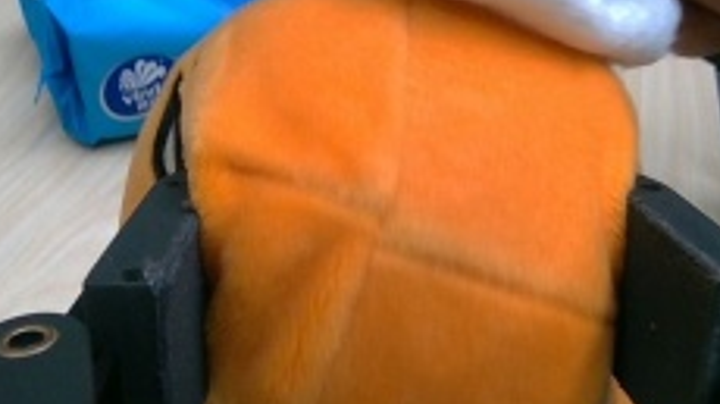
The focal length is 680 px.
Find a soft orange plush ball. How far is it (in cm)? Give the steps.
Position in the image: (402, 261)
Opposite edges: (208, 257), (621, 253)
Apparent span = √((621 − 208)² + (257 − 253)²) = 413 px
True span ≈ 5.3 cm
Depth = focal length × true span ÷ apparent span = 680 × 5.3 ÷ 413 = 8.7 cm
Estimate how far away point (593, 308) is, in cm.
8.3
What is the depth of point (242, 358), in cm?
8.5
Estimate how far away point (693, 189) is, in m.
0.31
